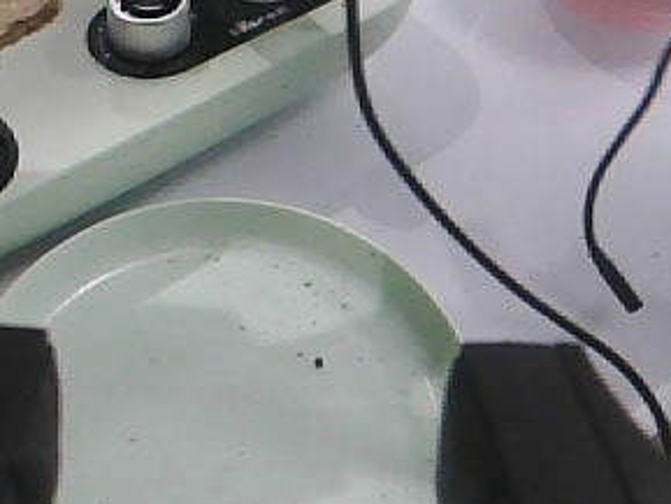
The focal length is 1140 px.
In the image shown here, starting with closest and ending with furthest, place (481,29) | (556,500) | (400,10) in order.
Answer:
(556,500)
(400,10)
(481,29)

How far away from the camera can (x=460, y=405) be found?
0.363 feet

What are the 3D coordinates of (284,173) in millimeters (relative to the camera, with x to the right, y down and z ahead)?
(-22, -34, 496)

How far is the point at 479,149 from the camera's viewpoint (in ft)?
1.691

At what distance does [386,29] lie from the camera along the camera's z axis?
494mm

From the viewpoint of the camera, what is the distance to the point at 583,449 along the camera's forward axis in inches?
3.81

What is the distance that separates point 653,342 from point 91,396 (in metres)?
0.218

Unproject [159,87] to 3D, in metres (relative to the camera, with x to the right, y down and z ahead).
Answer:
(-0.069, -0.064, 0.439)

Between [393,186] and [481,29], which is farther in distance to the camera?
[481,29]

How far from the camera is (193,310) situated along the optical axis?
1.454 feet

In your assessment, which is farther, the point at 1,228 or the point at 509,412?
the point at 1,228

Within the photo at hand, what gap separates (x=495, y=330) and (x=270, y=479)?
111mm

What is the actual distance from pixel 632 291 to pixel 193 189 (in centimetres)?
18.5

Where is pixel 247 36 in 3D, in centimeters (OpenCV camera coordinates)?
(-3.6, -8.8, 46.0)

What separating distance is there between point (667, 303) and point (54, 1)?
28.3 cm

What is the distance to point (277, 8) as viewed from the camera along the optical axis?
47.2 cm

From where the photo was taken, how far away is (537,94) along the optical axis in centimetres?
54.0

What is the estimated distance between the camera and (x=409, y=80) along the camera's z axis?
53.8 centimetres

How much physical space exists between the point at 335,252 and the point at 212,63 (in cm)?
9.0

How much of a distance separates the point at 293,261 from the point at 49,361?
35.1 centimetres

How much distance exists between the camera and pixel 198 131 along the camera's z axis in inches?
17.72

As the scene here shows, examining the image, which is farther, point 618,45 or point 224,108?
point 618,45

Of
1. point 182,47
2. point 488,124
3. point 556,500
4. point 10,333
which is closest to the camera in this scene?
point 556,500
